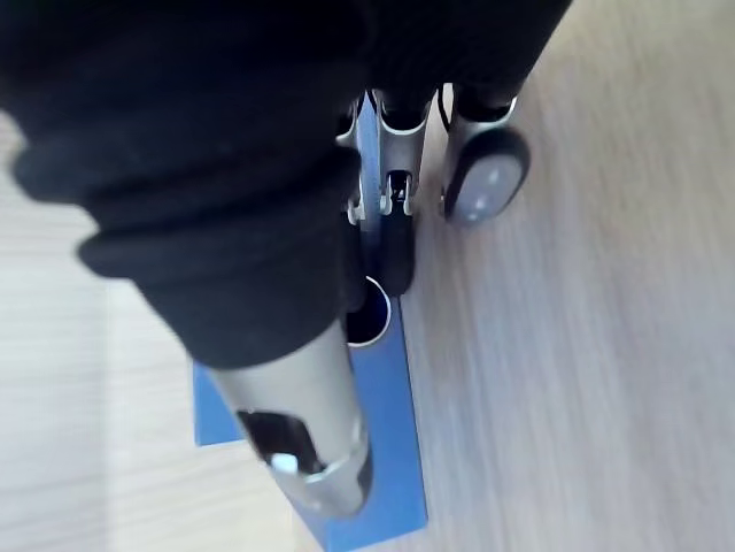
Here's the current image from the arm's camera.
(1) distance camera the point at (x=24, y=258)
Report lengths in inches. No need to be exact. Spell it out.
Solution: eleven inches
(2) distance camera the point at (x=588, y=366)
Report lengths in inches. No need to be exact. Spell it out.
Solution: four inches
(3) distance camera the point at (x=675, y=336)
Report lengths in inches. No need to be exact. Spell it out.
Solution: three inches
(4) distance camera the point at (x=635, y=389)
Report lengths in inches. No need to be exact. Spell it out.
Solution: three inches
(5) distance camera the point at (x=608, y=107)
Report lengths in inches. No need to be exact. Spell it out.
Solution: three inches
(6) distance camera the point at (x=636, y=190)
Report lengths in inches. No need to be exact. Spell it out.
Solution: three inches
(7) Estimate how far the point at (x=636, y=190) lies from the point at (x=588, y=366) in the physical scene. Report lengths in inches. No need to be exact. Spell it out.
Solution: two inches
